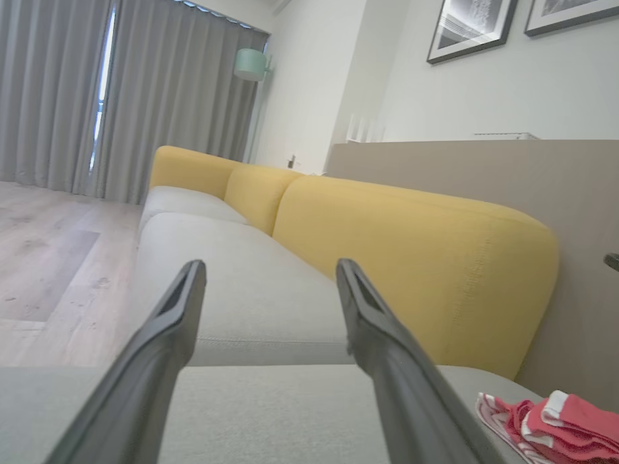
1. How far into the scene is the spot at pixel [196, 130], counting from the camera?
3277 mm.
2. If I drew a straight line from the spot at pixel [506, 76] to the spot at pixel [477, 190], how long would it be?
604 mm.
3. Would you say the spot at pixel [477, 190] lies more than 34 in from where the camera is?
Yes.
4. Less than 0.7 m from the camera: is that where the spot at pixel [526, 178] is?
No.
